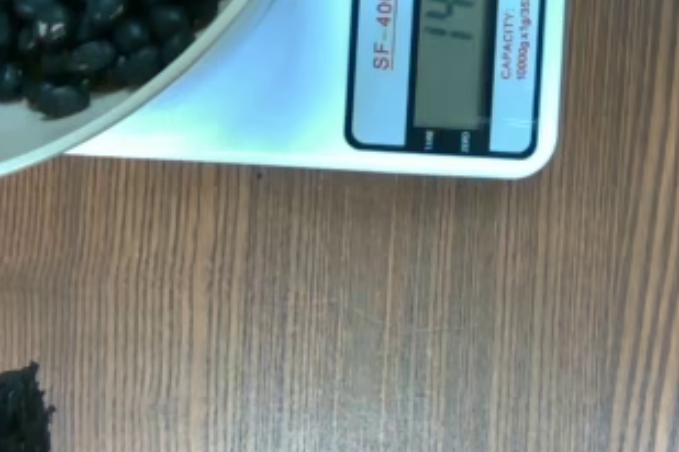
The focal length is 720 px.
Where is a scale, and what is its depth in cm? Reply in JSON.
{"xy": [390, 75], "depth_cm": 19.9}
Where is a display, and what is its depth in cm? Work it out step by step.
Pixel: (449, 95)
Opposite edges: (417, 36), (485, 40)
Apparent span = √((485 − 417)² + (40 − 36)²) = 68 px
Real span ≈ 1.9 cm
Distance from the camera = focal length × real span / apparent span = 720 × 1.9 / 68 = 20.1 cm
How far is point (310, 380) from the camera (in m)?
0.221
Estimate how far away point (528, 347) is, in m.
0.223
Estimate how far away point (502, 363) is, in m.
0.223
